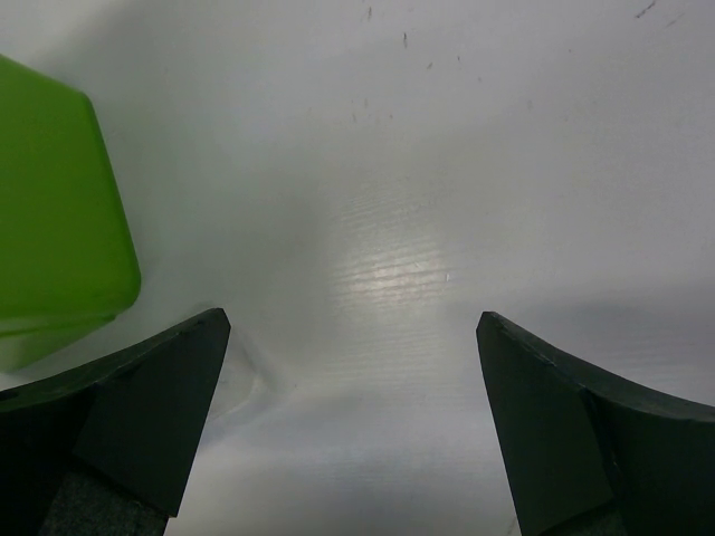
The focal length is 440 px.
the spot at pixel (442,456) or the spot at pixel (293,192) in front:
The spot at pixel (442,456)
depth of the spot at pixel (211,459):
14.2 inches
lens-to-spot at pixel (102,396) distance:
3.2 inches
the spot at pixel (293,192) / the spot at pixel (636,346) distance:
9.9 inches
the spot at pixel (470,175) distance to camera:
11.5 inches
depth at the spot at pixel (44,285):
12.3 inches
